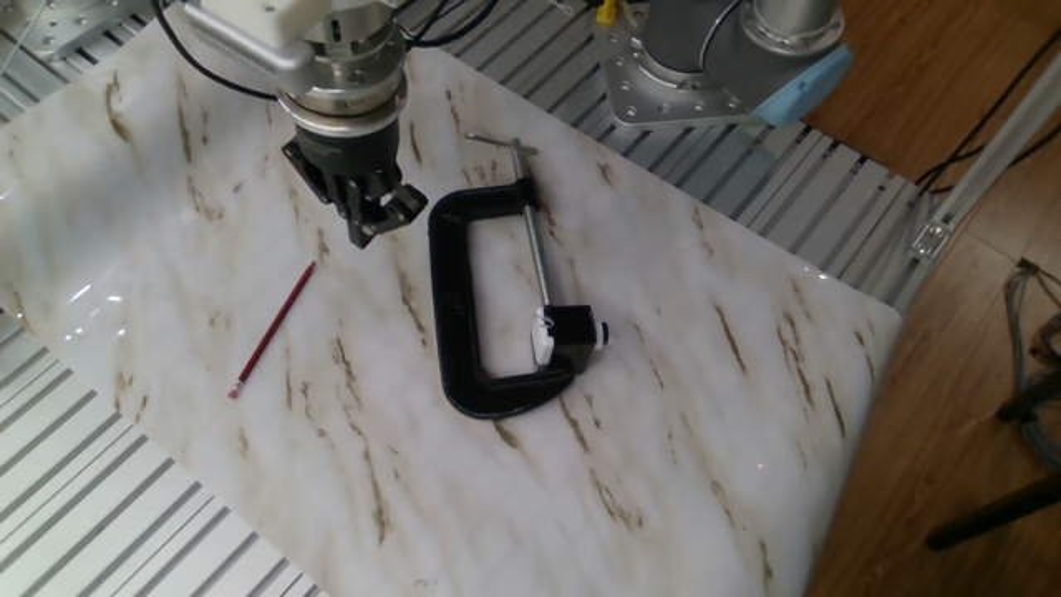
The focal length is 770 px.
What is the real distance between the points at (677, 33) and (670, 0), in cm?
4.1
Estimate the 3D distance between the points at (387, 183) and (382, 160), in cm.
2.3
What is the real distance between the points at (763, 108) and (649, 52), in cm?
19.3
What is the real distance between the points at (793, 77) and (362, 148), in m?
0.533
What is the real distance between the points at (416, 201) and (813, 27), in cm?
48.3
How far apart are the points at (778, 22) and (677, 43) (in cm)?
16.6
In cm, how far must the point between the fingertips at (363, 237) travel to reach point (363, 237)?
1.7
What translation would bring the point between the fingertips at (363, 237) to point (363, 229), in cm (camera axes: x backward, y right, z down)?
2.7, 0.6, -0.5
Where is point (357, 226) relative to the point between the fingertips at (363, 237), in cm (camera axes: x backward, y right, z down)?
3.4, 0.2, -0.7
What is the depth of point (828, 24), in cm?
80.4
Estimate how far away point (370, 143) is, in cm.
54.1
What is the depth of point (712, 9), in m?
0.899
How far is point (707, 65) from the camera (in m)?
0.929
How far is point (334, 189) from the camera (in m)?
0.615
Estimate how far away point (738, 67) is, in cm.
88.6
